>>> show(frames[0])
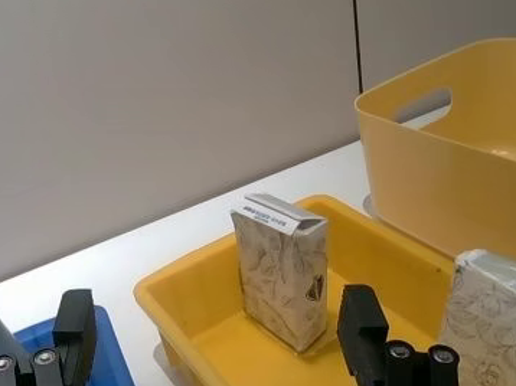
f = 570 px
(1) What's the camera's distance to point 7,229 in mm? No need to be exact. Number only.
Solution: 516
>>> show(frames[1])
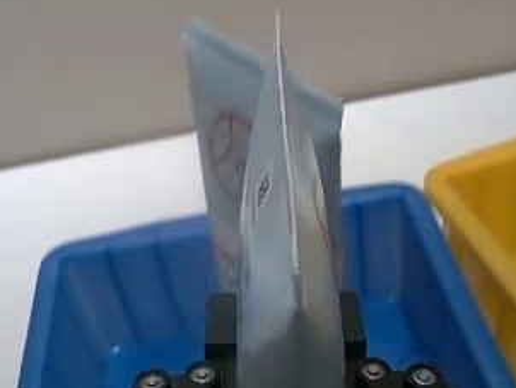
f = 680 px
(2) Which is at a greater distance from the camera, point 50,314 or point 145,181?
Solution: point 145,181
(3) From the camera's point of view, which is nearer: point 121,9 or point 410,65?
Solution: point 121,9
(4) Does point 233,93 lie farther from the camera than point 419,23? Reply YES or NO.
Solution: NO
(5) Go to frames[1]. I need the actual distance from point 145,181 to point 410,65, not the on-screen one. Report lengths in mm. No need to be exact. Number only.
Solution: 210
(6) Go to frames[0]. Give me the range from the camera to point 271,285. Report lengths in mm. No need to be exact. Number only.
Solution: 374
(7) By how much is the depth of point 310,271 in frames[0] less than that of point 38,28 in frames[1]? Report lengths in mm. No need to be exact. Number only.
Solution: 61
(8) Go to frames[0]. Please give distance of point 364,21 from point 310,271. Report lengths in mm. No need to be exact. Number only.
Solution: 385
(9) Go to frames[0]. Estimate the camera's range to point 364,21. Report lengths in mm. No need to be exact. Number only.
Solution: 648
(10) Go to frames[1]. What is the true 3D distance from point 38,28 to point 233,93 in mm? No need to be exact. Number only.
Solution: 241
